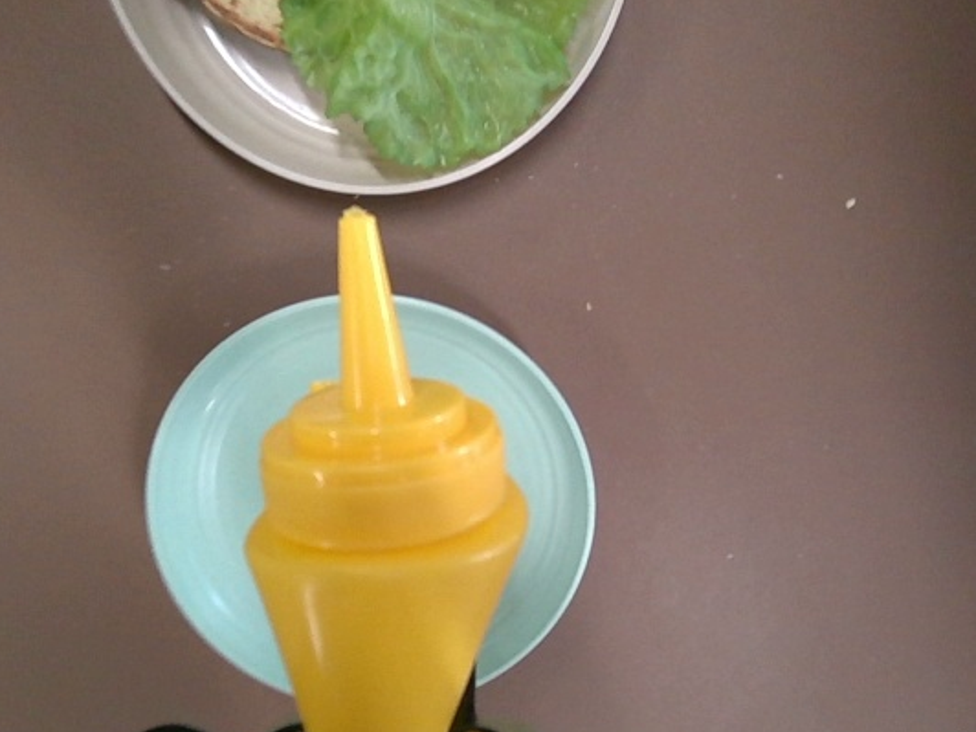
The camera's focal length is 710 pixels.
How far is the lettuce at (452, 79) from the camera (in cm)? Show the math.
Physical size: about 10.0 cm
Endpoints: (305, 79), (567, 79)
Apparent size = 567 - 305 = 262 px
Distance from the camera = focal length * physical size / apparent size = 710 * 10.0 / 262 = 27.1 cm
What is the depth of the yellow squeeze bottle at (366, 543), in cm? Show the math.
Physical size: about 3.8 cm
Endpoints: (264, 511), (503, 587)
Apparent size = sqrt((503 - 264)^2 + (587 - 511)^2) = 251 px
Distance from the camera = focal length * physical size / apparent size = 710 * 3.8 / 251 = 10.7 cm
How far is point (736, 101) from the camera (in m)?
0.304
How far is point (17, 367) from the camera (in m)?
0.317
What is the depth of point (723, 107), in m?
0.304
